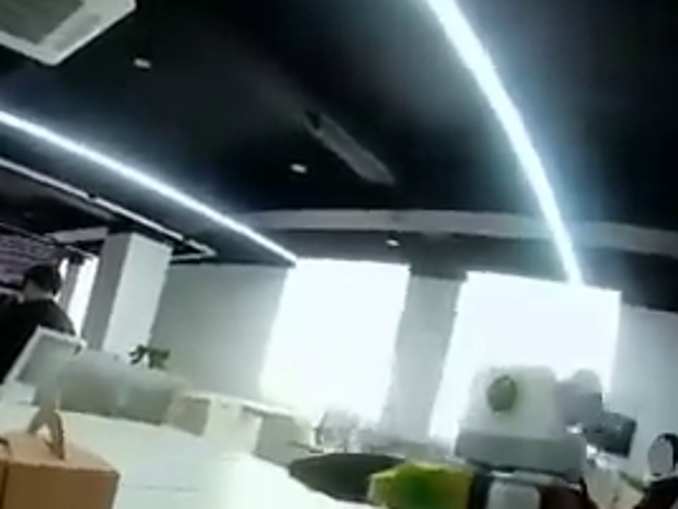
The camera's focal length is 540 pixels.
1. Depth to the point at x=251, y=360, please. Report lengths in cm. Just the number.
531.5
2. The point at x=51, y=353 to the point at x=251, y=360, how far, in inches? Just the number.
128.9
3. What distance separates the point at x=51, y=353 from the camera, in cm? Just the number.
213.6
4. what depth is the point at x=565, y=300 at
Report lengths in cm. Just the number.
434.1
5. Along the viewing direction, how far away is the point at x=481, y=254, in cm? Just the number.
481.6
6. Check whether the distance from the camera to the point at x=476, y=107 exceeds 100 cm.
yes
